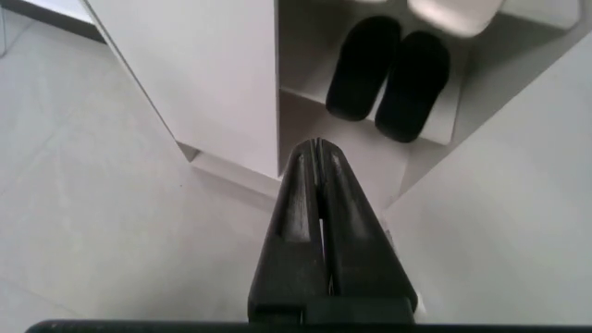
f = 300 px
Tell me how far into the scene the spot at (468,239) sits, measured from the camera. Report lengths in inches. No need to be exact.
15 in

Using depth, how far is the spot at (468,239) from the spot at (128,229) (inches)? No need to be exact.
31 in

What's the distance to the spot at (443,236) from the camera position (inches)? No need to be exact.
18 in

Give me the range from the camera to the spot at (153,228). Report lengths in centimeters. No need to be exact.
80 cm

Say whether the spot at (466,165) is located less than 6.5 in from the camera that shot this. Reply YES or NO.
NO

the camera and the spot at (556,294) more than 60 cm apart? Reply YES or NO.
NO

